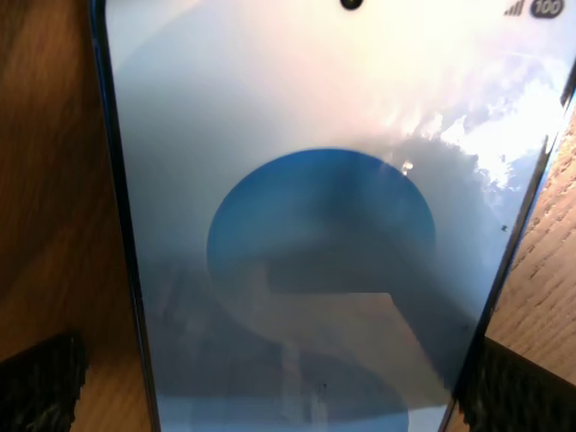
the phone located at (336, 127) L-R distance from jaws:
right by 12 mm
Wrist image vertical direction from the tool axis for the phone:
up
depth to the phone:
71 mm
